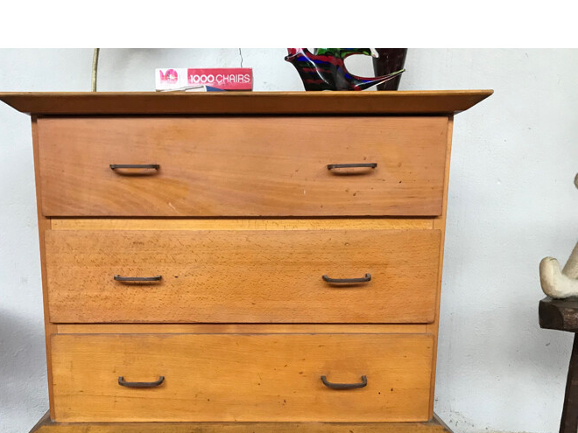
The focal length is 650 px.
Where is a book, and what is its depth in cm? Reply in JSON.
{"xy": [204, 78], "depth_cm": 128.9}
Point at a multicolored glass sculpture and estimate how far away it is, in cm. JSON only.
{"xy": [332, 69], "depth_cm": 124.9}
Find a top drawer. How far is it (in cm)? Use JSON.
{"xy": [244, 165], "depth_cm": 120.0}
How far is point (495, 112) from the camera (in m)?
1.640
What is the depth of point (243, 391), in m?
1.267
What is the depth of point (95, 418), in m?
1.279
